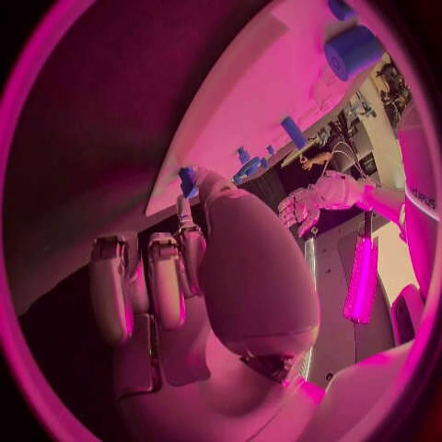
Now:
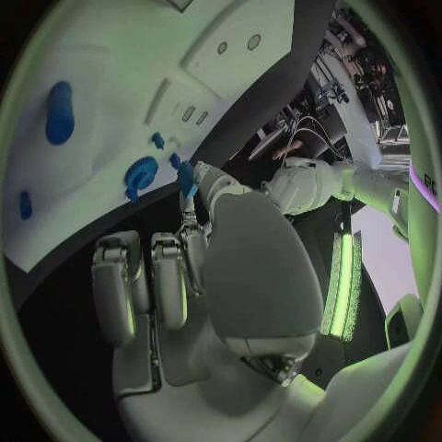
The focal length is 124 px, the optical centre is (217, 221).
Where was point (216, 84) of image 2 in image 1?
[303, 126]
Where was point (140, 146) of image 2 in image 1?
[261, 151]
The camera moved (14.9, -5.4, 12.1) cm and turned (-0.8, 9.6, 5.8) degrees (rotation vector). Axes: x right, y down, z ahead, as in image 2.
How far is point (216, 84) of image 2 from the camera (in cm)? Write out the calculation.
Same point in image 1: (303, 126)
Lens distortion: too large to triangulate
Estimated depth ≈ 13.0 cm
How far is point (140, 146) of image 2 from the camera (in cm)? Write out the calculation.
Same point in image 1: (261, 151)
Lens distortion: too large to triangulate
Estimated depth ≈ 14.1 cm
